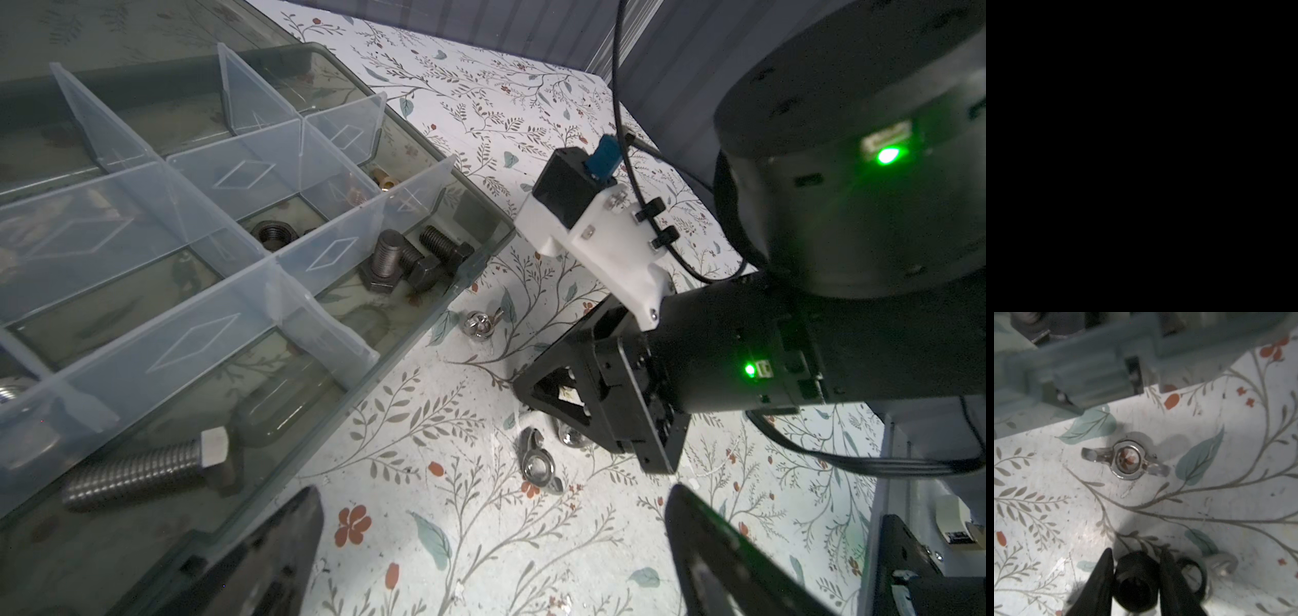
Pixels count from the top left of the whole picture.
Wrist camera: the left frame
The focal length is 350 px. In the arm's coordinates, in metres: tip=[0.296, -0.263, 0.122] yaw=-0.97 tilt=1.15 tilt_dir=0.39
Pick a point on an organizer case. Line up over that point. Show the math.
Organizer case: pixel (481, 255)
Spot straight below the gripper: (402, 537)
Gap right in the image ≈ 0.018 m
Gap up in the image ≈ 0.143 m
Image right, in the arm's axes = (cos(yaw), sin(yaw)) = (cos(-0.97), sin(-0.97)) = (0.565, -0.825)
Image up, in the arm's axes = (-sin(yaw), cos(yaw)) = (0.825, 0.565)
Move = gap right · image right + gap up · image up = 0.018 · (0.565, -0.825) + 0.143 · (0.825, 0.565) = (0.128, 0.066) m
New position = tip + move = (0.296, -0.263) + (0.128, 0.066) = (0.424, -0.197) m
Distance to move = √(0.128² + 0.066²) = 0.144 m
Lined up before the move (within 0.02 m)? 0.144 ≥ 0.02, so no
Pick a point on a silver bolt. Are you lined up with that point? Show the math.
Silver bolt: pixel (145, 468)
Spot straight below the gripper: (402, 537)
Gap right in the image ≈ -0.104 m
Gap up in the image ≈ 0.016 m
Image right, in the arm's axes = (cos(yaw), sin(yaw)) = (cos(-0.97), sin(-0.97)) = (0.565, -0.825)
Image up, in the arm's axes = (-sin(yaw), cos(yaw)) = (0.825, 0.565)
Move = gap right · image right + gap up · image up = -0.104 · (0.565, -0.825) + 0.016 · (0.825, 0.565) = (-0.046, 0.095) m
New position = tip + move = (0.296, -0.263) + (-0.046, 0.095) = (0.250, -0.168) m
Distance to move = √((-0.046)² + 0.095²) = 0.106 m
Lined up (within 0.02 m)? 0.106 ≥ 0.02, so no
